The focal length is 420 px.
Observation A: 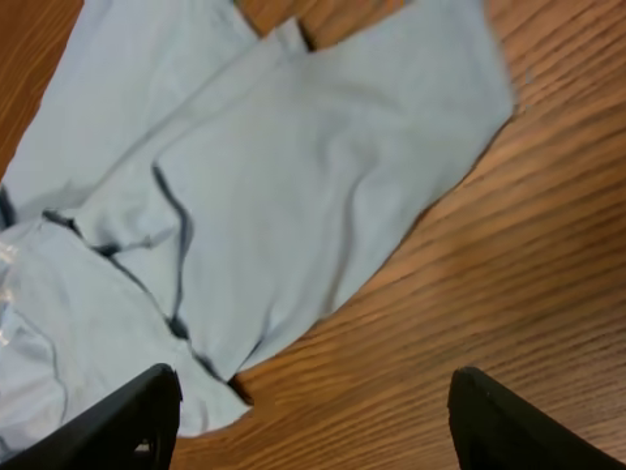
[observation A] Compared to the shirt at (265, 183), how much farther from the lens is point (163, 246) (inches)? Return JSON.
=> {"value_in": 1.6}
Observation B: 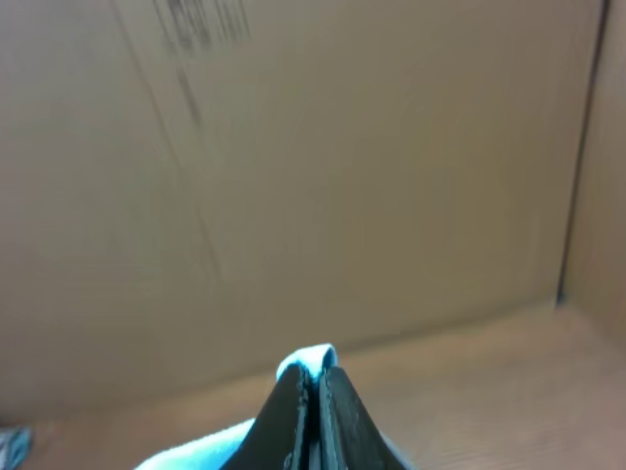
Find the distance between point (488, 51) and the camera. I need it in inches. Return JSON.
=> {"value_in": 23.9}
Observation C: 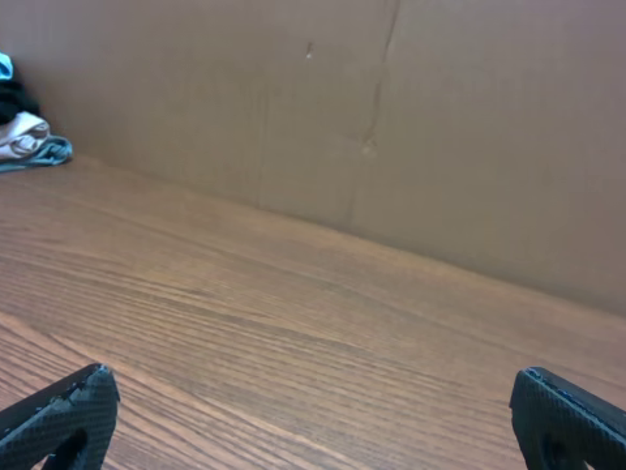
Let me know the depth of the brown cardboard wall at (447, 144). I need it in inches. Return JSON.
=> {"value_in": 22.3}
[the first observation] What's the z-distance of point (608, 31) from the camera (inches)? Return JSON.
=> {"value_in": 6.3}
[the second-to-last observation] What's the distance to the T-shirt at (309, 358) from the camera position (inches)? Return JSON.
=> {"value_in": 3.8}
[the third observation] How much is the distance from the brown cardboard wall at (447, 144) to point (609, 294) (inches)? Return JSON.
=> {"value_in": 12.3}
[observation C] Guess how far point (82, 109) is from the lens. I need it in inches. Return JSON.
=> {"value_in": 27.5}
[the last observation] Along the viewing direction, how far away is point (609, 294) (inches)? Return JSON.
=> {"value_in": 23.2}
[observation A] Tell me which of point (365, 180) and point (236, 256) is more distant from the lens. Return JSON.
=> {"value": "point (236, 256)"}
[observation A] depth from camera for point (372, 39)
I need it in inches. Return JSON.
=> {"value_in": 7.9}
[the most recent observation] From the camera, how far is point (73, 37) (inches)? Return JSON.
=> {"value_in": 25.4}
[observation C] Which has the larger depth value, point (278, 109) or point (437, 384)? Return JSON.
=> {"value": "point (278, 109)"}
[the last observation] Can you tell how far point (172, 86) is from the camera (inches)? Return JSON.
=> {"value_in": 25.0}
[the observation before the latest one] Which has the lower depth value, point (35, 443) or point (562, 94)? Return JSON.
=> {"value": "point (562, 94)"}
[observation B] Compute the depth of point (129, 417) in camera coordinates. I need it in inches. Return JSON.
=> {"value_in": 33.8}
